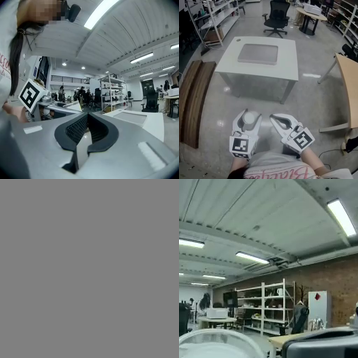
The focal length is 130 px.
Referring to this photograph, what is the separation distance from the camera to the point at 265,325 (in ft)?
12.76

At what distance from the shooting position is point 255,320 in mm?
3927

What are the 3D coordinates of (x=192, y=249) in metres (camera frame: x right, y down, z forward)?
(-1.796, -0.570, 2.809)

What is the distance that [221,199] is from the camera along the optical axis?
1664 mm

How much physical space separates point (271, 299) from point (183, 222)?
3.19m

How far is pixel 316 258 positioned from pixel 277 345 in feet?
9.08

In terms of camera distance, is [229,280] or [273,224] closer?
[273,224]

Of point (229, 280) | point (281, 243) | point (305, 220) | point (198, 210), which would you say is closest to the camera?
point (198, 210)

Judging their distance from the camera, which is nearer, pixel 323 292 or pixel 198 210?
pixel 198 210

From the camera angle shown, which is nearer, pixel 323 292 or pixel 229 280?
pixel 323 292

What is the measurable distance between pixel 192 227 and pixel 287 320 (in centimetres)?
310.0

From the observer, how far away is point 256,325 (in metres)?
3.87

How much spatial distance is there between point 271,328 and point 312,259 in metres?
2.26

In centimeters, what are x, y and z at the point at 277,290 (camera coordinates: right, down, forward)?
(26.5, 58.8, 361.9)

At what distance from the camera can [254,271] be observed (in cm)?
426.9

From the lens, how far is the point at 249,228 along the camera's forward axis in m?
2.46

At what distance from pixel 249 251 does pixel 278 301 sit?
1.70 metres

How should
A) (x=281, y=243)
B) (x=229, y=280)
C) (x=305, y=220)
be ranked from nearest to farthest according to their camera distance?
(x=305, y=220), (x=281, y=243), (x=229, y=280)

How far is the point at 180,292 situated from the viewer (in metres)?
3.89

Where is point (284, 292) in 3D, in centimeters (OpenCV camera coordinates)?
(40.9, 57.0, 329.3)

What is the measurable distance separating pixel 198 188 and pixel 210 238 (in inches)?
48.33

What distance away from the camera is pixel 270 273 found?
4.39 meters

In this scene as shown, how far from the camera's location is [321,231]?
2720mm
